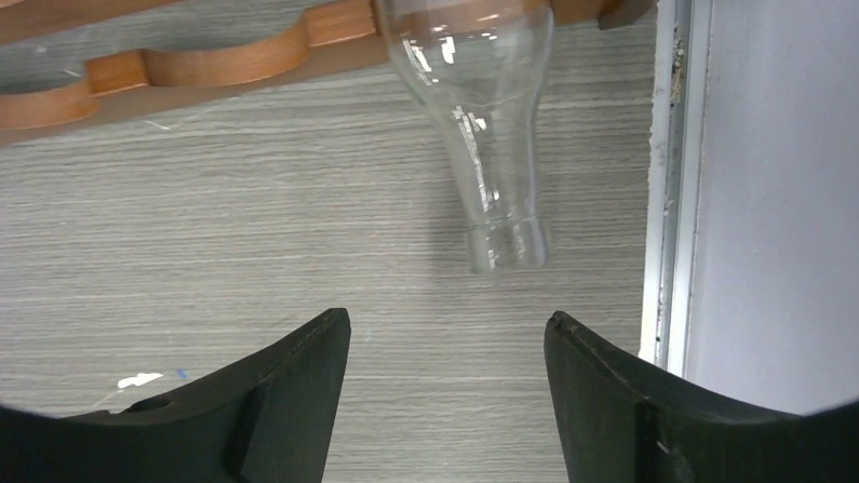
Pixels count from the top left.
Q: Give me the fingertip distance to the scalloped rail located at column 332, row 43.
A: Estimated at 11.6 centimetres.
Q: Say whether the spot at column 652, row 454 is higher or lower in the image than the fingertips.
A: The spot at column 652, row 454 is lower in the image.
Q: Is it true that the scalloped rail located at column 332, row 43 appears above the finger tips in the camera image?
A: Yes.
